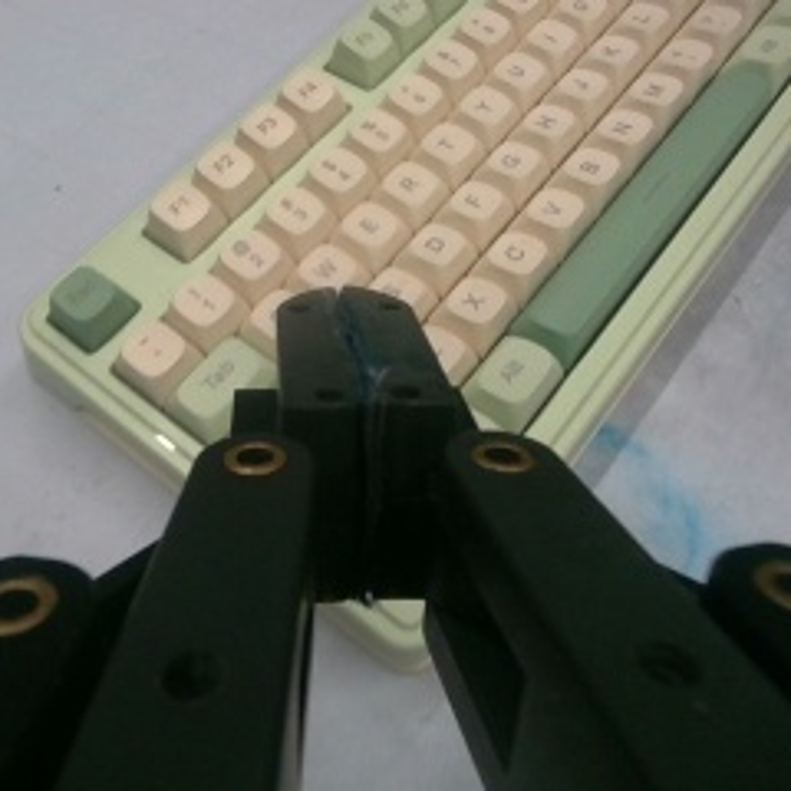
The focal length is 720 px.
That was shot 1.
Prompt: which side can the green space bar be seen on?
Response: right

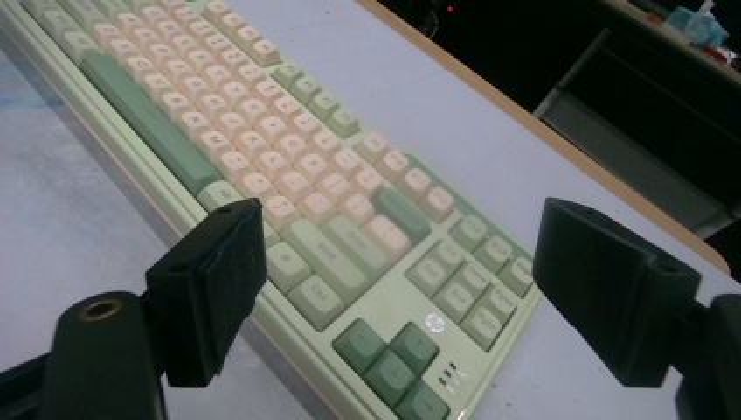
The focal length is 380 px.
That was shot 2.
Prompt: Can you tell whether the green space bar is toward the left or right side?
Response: left

